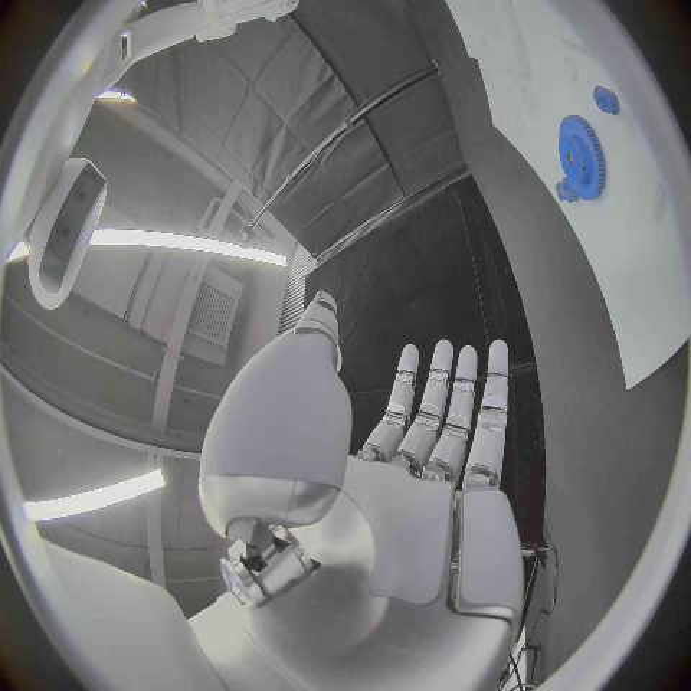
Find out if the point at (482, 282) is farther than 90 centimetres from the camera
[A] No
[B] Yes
A
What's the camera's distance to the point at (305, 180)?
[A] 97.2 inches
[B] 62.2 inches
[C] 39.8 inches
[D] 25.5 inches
C
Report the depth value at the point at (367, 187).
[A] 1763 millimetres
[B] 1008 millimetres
B
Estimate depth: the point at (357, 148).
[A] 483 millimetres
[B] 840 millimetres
B
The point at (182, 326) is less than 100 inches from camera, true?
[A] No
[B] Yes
B
